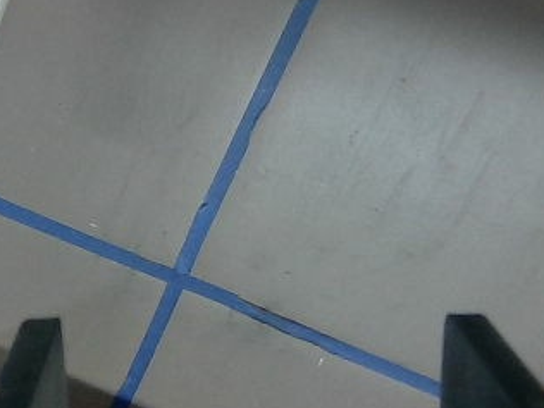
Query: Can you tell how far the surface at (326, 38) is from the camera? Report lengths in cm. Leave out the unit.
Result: 41.8
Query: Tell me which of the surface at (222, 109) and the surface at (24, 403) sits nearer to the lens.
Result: surface at (24, 403)
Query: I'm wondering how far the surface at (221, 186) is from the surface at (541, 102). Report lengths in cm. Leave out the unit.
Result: 17.5
